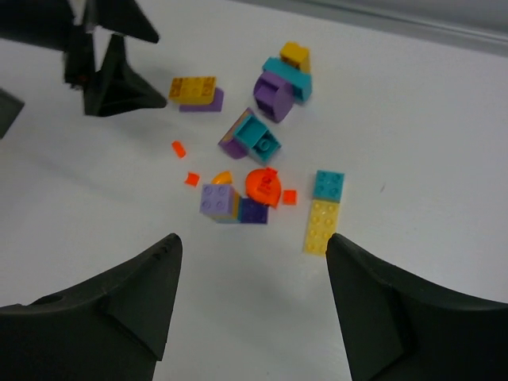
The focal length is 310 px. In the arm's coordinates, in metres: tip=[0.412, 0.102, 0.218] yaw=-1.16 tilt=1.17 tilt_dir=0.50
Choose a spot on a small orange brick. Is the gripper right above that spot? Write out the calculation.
Small orange brick: pixel (290, 194)
Going straight down, the gripper lands at: (294, 274)
Offset right in the picture: about 0.000 m
Offset up in the picture: about 0.092 m
Picture right, in the arm's axes = (cos(yaw), sin(yaw)) = (cos(-1.16), sin(-1.16)) = (0.399, -0.917)
Picture up, in the arm's axes = (-sin(yaw), cos(yaw)) = (0.917, 0.399)
Move = offset right * picture right + offset up * picture up = 0.000 * (0.399, -0.917) + 0.092 * (0.917, 0.399) = (0.084, 0.037) m
Goal = tip + move = (0.412, 0.102) + (0.084, 0.037) = (0.496, 0.139) m
Length of the move = sqrt(0.084^2 + 0.037^2) = 0.092 m
Lined up (within 0.02 m)? 0.092 >= 0.02, so no
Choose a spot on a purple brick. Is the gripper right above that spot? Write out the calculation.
Purple brick: pixel (274, 97)
Going straight down, the gripper lands at: (294, 274)
Offset right in the picture: about -0.011 m
Offset up in the picture: about 0.202 m
Picture right, in the arm's axes = (cos(yaw), sin(yaw)) = (cos(-1.16), sin(-1.16)) = (0.399, -0.917)
Picture up, in the arm's axes = (-sin(yaw), cos(yaw)) = (0.917, 0.399)
Move = offset right * picture right + offset up * picture up = -0.011 * (0.399, -0.917) + 0.202 * (0.917, 0.399) = (0.181, 0.091) m
Goal = tip + move = (0.412, 0.102) + (0.181, 0.091) = (0.593, 0.193) m
Length of the move = sqrt(0.181^2 + 0.091^2) = 0.203 m
Lined up (within 0.02 m)? 0.203 >= 0.02, so no
